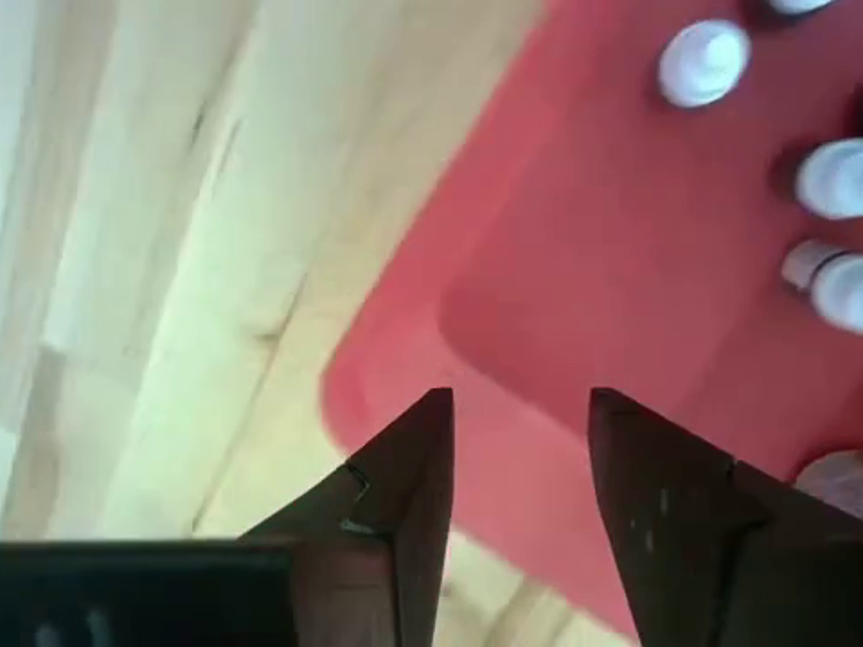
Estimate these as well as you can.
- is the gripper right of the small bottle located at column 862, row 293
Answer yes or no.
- no
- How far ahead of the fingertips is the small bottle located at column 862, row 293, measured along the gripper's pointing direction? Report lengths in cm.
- 3.4 centimeters
